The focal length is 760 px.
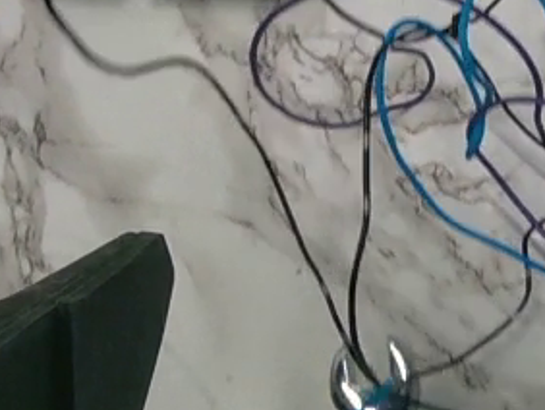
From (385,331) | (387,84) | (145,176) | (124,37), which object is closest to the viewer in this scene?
(385,331)

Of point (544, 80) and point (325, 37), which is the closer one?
point (544, 80)

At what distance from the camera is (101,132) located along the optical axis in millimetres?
292

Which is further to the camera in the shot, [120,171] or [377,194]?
[120,171]

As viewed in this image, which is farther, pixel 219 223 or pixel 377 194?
pixel 219 223

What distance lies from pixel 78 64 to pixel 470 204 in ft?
0.55

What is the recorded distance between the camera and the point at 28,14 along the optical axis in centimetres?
32.9

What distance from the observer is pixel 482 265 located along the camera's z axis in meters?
0.22

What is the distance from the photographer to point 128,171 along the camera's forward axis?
0.28 meters

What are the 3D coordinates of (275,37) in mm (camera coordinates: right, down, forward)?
(1, -60, 273)

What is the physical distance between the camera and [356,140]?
0.25 metres

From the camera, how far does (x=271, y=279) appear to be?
24.4 cm

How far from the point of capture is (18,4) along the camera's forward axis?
33.3 centimetres

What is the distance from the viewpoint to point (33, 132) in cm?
30.5

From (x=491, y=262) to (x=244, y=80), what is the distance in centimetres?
11.1

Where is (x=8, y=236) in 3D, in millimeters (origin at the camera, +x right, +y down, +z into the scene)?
(-94, 11, 293)

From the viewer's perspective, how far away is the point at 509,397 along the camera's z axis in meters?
0.20

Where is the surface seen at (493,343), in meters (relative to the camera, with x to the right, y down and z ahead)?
(0.062, 0.039, 0.209)

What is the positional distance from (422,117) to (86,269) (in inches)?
5.63

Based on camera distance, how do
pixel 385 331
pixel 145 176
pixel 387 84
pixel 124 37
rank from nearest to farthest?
pixel 385 331 < pixel 387 84 < pixel 145 176 < pixel 124 37

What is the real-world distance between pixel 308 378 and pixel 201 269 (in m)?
0.05

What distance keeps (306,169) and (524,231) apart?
0.07m
